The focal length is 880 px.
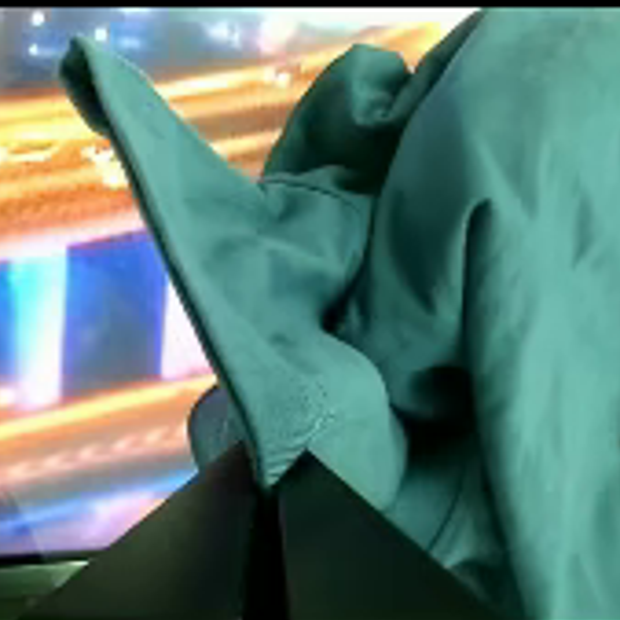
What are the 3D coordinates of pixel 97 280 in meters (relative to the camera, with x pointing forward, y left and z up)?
(0.309, 0.075, 0.010)

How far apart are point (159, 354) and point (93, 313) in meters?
0.029

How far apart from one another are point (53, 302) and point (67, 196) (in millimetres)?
38

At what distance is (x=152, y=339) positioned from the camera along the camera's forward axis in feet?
1.057

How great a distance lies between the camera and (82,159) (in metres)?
0.297

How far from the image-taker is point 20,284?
0.298m

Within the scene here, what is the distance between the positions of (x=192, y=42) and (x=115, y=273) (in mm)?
84

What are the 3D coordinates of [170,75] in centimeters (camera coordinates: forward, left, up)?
(30.2, 4.8, 8.1)

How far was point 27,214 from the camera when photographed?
29.4 centimetres

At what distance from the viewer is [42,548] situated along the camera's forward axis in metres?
0.325

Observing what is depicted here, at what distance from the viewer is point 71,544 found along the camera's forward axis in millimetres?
330

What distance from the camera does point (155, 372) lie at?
0.326 meters

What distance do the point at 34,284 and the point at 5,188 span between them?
0.034m

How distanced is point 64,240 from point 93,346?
0.040 metres

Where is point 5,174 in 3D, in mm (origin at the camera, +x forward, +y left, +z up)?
(288, 101, 45)

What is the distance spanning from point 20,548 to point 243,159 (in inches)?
6.56

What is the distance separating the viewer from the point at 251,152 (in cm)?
32.0

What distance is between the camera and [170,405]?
0.331 metres
